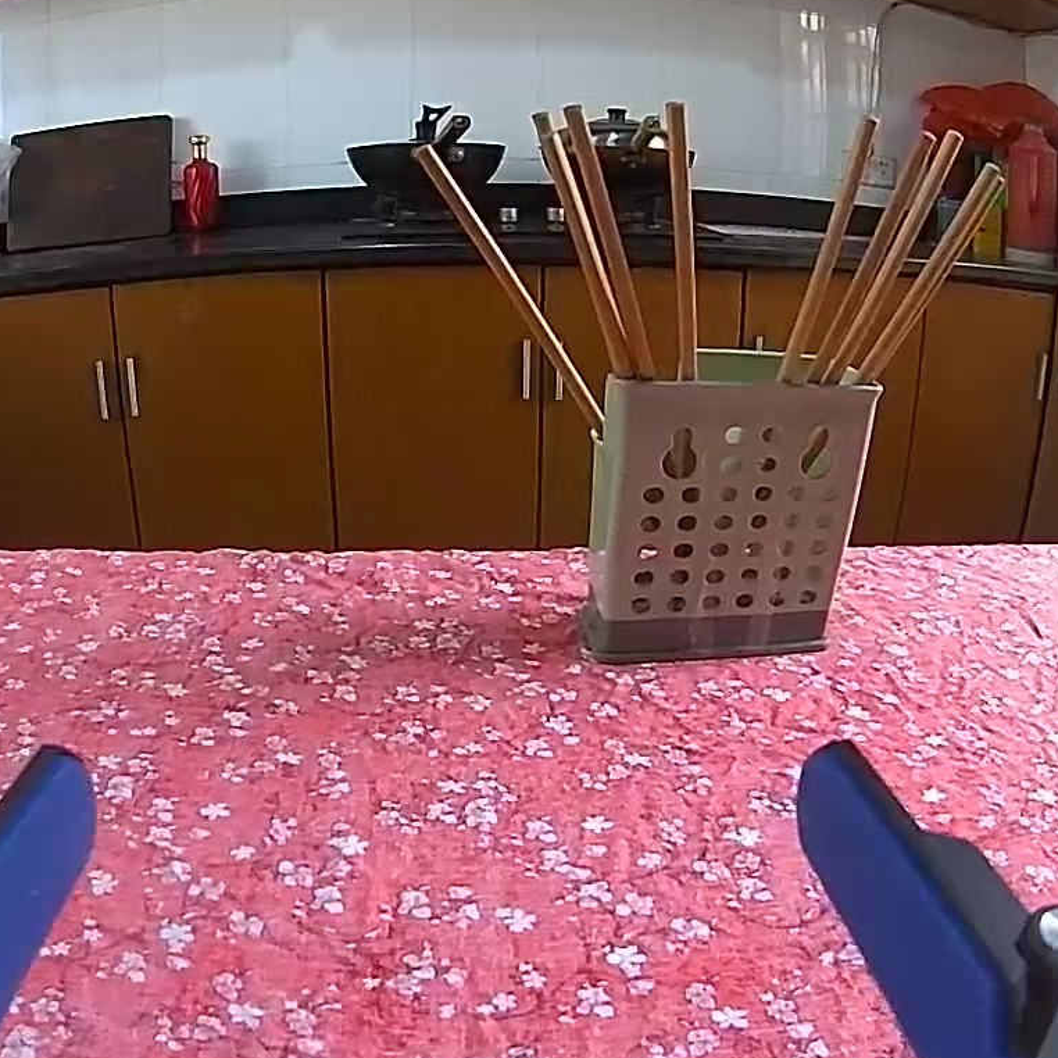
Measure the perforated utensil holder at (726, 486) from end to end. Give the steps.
True size ≈ 15.2 cm
Edges: (717, 656), (742, 353)
Apparent size = √((742 - 717)² + (656 - 353)²) = 304 px
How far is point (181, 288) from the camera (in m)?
1.38
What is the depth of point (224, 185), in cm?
183.4
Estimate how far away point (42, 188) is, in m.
1.73
